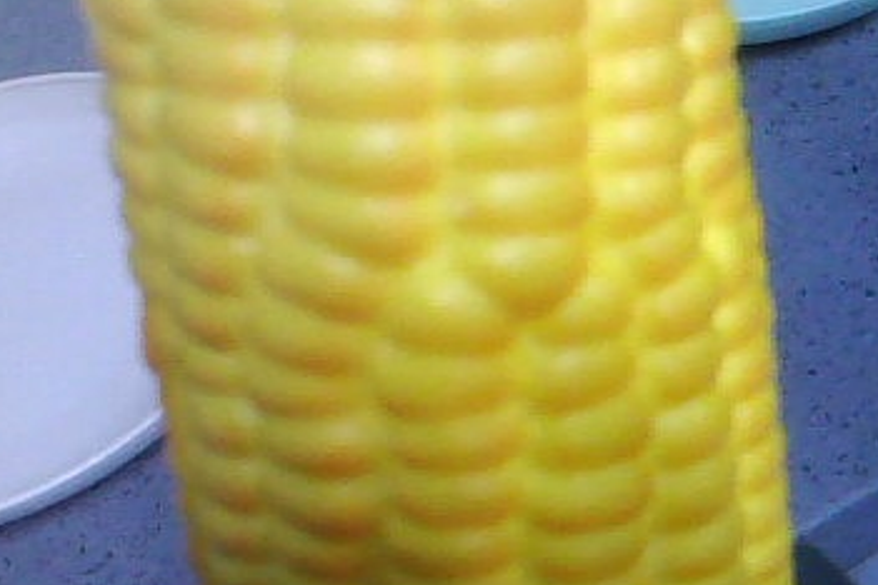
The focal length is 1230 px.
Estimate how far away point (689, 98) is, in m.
0.077
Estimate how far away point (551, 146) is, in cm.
7.1
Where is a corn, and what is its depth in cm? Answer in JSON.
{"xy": [411, 21], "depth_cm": 6.8}
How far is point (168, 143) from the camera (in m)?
0.075
